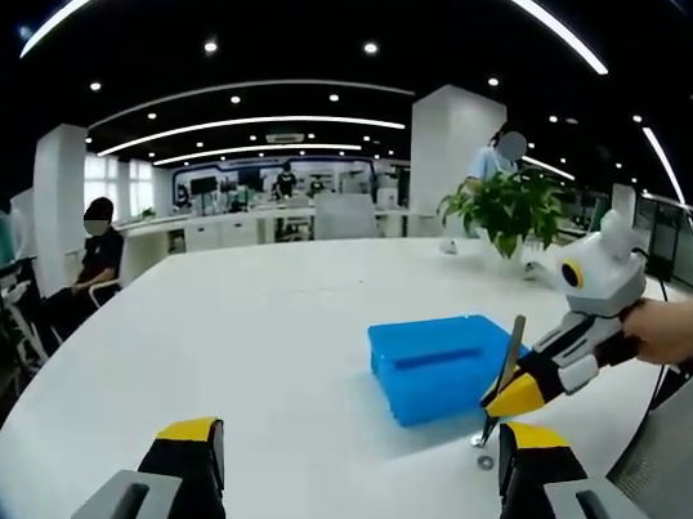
Question: distance camera the point at 155,448
Tell me briefly.
Answer: 5.9 cm or so.

Question: What depth would a depth sensor at the camera report for the point at 160,441? Answer in a sentence.
Answer: I'd say 6.5 cm.

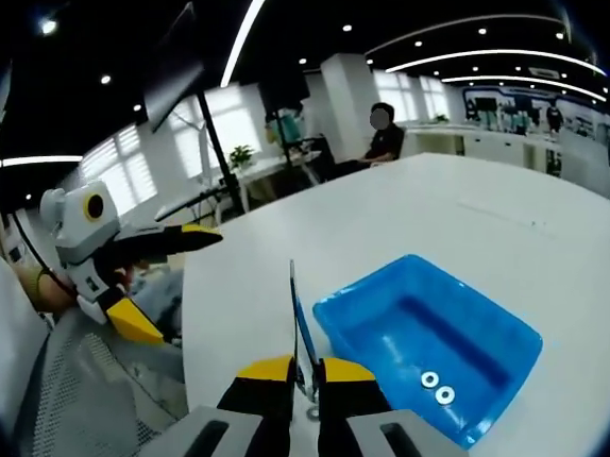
Question: distance camera the point at 402,375
Tell me briefly.
Answer: 14.5 cm or so.

Question: What depth would a depth sensor at the camera report for the point at 375,149? Answer in a sentence.
Answer: I'd say 195.9 cm.

